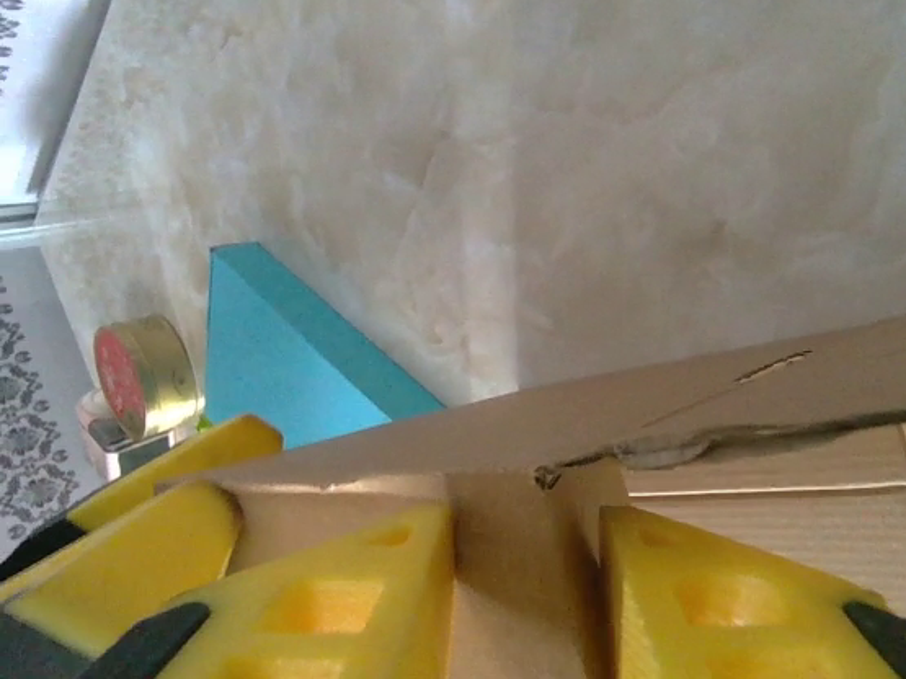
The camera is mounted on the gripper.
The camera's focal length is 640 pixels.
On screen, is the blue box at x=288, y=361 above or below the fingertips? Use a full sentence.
In the photo, the blue box at x=288, y=361 is above the fingertips.
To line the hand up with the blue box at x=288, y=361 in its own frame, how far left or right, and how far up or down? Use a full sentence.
In the end effector's frame, pointing the fingers straight at the blue box at x=288, y=361 calls for a shift of 129 millimetres left and 115 millimetres down.
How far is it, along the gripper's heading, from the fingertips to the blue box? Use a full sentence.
The blue box lies ahead of the gripper tips, along the gripper axis, by 234 millimetres.
